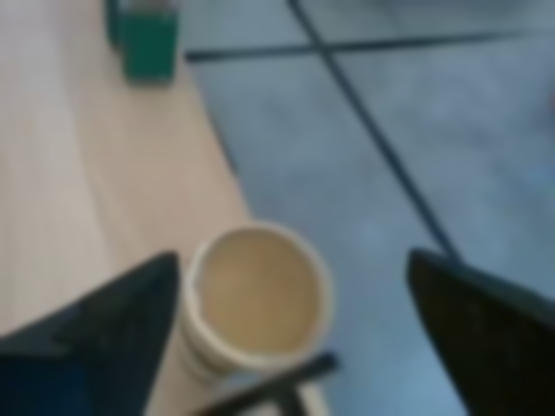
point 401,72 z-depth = 2033mm
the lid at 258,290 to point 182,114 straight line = 202mm
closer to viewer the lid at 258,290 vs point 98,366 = point 98,366
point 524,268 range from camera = 1602mm
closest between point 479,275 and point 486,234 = point 479,275
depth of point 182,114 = 311mm
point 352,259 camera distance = 1398mm
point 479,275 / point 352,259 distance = 1341mm
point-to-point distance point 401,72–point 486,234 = 956mm
